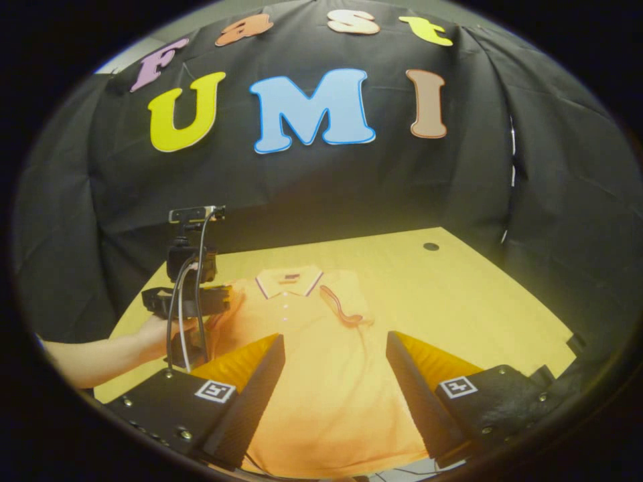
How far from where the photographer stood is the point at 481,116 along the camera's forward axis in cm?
47.9

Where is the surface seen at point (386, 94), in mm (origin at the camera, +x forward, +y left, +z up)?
(475, -183, 499)

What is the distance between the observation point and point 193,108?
0.46 metres

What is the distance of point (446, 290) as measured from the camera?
0.45 metres

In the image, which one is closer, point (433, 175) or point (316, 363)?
point (316, 363)

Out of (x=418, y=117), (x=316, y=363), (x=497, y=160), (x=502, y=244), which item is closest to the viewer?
(x=316, y=363)

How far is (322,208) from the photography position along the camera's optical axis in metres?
0.67

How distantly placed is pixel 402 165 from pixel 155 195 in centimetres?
84.4

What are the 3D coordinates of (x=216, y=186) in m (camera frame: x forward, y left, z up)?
(0.593, 0.331, 0.194)

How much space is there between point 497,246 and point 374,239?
0.60 metres

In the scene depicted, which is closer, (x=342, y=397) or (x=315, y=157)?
(x=342, y=397)

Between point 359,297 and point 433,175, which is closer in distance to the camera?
point 359,297

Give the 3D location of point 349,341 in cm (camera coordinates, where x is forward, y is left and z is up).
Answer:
(35.2, -4.9, -21.0)

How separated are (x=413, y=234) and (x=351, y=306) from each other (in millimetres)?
454

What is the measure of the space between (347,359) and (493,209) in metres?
0.83

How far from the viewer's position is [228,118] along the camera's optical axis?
499 mm

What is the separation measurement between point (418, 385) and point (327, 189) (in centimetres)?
61.9

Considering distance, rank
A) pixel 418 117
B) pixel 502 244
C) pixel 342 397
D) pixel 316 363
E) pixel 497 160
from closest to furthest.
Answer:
pixel 342 397
pixel 316 363
pixel 418 117
pixel 497 160
pixel 502 244

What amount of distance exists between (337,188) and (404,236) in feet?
1.01

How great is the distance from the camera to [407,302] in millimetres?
430

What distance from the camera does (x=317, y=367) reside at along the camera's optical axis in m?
0.30

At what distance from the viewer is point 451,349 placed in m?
0.29

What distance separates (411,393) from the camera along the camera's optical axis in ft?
0.26
